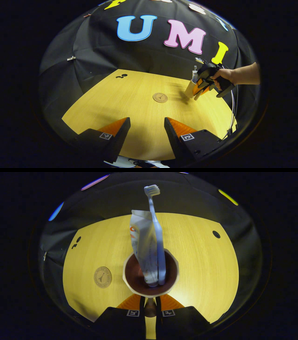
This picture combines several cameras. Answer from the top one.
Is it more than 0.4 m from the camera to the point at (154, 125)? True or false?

False

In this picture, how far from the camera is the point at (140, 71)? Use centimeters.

Its depth is about 71.2 cm.

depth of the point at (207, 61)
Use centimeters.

53.0 cm or so.

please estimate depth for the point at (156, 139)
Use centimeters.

It's about 19.7 cm away.

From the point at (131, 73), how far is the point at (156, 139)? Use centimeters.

Best guess: 61.3 cm.

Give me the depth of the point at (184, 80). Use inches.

Approximately 27.3 in.

